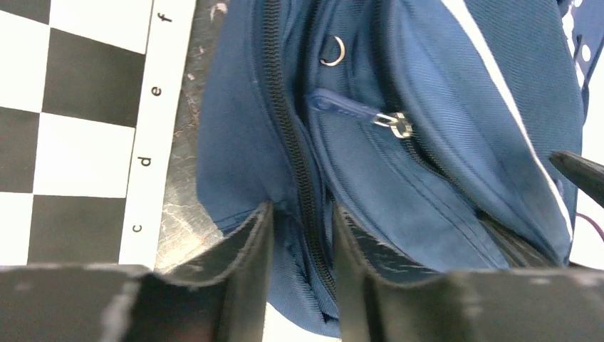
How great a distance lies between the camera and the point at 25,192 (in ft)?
0.447

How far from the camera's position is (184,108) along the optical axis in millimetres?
168

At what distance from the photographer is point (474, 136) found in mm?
157

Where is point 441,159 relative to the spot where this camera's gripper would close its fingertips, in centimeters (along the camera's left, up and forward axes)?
(-6.9, 2.5, 0.4)

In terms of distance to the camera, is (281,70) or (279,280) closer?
(281,70)

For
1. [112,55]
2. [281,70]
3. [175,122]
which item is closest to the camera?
[281,70]

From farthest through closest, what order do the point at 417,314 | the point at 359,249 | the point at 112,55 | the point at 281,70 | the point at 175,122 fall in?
the point at 175,122 > the point at 112,55 > the point at 281,70 > the point at 359,249 > the point at 417,314

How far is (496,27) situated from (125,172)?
0.219m

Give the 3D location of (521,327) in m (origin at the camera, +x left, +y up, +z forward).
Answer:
(-0.021, -0.015, 0.030)

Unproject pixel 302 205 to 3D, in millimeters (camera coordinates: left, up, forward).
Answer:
(2, -14, 133)

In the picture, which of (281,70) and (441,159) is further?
(441,159)

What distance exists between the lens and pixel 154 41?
153 millimetres

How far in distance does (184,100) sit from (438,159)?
0.137m

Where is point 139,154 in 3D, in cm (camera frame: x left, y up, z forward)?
(8.7, 0.9, 16.0)

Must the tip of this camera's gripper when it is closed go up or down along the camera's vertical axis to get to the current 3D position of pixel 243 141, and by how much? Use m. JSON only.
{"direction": "up", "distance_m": 0.032}

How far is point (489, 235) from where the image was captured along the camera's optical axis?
0.175 m

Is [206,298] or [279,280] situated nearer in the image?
[206,298]

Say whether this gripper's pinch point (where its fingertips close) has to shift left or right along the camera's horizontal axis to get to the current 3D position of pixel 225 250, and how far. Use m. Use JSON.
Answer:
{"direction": "left", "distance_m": 0.021}

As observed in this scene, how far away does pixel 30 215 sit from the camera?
0.456 ft

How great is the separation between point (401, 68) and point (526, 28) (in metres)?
0.108

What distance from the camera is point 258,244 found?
3.75 inches

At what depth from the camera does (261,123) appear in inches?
5.03

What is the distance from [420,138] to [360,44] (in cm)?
5.3

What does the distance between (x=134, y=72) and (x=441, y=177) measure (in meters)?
0.165

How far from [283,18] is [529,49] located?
0.162 meters

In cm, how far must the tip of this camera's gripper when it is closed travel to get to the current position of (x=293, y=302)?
4.5

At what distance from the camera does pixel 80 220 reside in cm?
15.1
